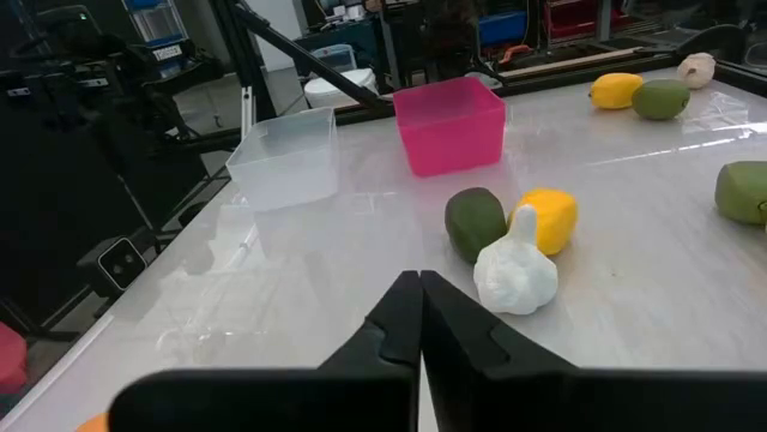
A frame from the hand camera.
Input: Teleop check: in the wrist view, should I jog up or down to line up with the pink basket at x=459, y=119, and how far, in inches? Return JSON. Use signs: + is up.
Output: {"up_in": 0.3}
